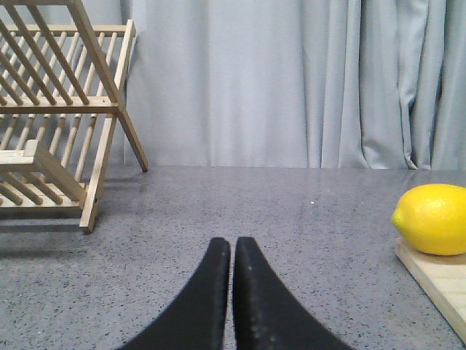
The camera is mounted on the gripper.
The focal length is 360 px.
(1) Is the target, the lemon at (432, 219), left or right of where the fingers are?
Solution: right
(2) how far is the lemon at (432, 219) in front of gripper along the direction its pointing
[mm] Leave out the unit.
Solution: 175
